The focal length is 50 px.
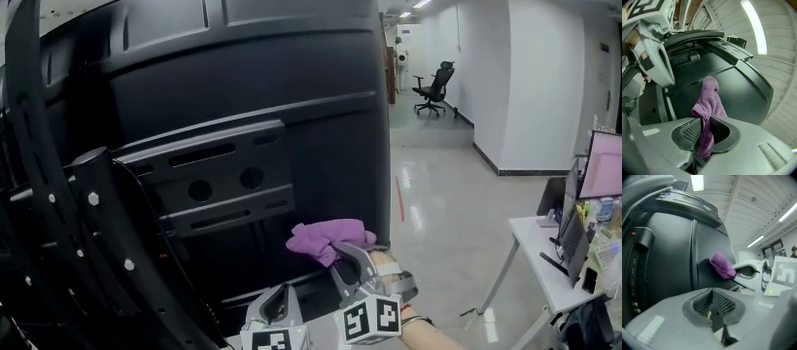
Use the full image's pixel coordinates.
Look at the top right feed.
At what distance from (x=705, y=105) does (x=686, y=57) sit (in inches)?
10.08

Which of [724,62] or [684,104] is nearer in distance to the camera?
[684,104]

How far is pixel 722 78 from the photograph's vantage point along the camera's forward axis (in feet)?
0.644

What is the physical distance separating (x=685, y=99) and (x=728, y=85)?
154 mm

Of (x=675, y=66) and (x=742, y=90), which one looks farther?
(x=675, y=66)

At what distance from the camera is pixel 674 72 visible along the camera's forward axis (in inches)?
7.79

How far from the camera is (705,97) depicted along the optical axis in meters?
0.107

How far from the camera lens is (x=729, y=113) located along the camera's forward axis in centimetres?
13.2

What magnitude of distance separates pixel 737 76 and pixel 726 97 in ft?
0.381

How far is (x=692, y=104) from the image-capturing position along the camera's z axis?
0.138 metres

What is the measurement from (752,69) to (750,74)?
0.241ft

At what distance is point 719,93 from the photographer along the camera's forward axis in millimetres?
162

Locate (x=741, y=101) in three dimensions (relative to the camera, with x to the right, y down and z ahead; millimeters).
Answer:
(106, 45, 154)

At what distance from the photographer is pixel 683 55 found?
0.221m

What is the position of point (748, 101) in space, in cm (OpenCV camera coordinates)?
(13.4, 4.8, 15.5)

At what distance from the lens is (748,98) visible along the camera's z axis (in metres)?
0.161

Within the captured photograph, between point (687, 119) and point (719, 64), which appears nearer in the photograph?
point (687, 119)

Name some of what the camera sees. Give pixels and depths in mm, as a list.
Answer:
- cloth [708, 103]: 104 mm
- black panel [740, 85]: 187 mm
